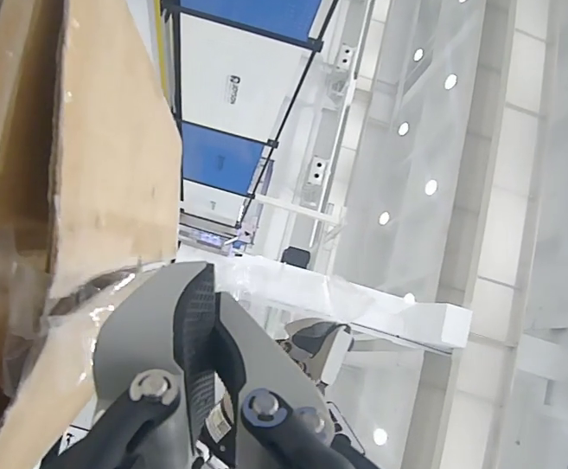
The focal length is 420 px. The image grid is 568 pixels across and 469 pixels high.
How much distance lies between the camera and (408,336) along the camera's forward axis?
18.319ft

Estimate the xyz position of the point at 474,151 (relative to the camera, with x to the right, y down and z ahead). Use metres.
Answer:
(2.401, -1.029, 5.942)

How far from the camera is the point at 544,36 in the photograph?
19.037 feet

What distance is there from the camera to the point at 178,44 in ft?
10.259

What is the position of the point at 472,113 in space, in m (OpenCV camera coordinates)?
(2.427, -1.550, 6.113)

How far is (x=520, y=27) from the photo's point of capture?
5.740 meters

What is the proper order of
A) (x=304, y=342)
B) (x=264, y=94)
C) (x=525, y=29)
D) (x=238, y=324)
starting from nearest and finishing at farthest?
(x=238, y=324), (x=304, y=342), (x=264, y=94), (x=525, y=29)

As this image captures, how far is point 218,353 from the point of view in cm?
10.7

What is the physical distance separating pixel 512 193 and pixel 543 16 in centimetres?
231.1

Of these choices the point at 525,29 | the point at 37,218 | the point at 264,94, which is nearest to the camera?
the point at 37,218

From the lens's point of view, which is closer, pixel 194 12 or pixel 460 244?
pixel 194 12

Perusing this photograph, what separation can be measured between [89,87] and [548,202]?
6.162m

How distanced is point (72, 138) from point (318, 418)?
0.388ft

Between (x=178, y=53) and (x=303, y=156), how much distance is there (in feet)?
12.022

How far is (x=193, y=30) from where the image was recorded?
3.008 meters

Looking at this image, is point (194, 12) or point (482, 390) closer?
point (194, 12)

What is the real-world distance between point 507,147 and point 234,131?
3.401m

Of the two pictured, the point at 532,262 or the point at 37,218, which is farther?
the point at 532,262

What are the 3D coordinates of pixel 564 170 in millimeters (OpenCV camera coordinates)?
(3193, -706, 5351)

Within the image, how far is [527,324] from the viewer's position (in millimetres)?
5180

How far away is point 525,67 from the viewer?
18.624 feet

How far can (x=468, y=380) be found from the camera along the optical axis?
5.029 m

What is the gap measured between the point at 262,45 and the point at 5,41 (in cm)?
316.7
